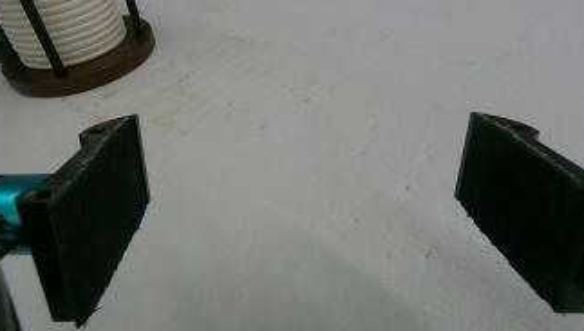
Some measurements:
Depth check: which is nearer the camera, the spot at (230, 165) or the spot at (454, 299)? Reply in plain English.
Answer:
Between the spot at (230, 165) and the spot at (454, 299), the one more in the foreground is the spot at (454, 299).
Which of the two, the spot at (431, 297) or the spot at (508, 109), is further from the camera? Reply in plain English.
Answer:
Of the pair the spot at (431, 297) and the spot at (508, 109), the one farther out is the spot at (508, 109).
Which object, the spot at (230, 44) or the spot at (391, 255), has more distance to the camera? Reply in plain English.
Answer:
Comparing how far the spot at (230, 44) and the spot at (391, 255) are from the camera, the farther is the spot at (230, 44).
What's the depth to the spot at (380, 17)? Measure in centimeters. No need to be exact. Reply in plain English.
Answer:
Looking through the camera, the spot at (380, 17) is about 29 centimetres away.
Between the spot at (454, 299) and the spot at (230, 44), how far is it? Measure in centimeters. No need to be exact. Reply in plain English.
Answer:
A string stretched from the spot at (230, 44) to the spot at (454, 299) would measure 22 centimetres.
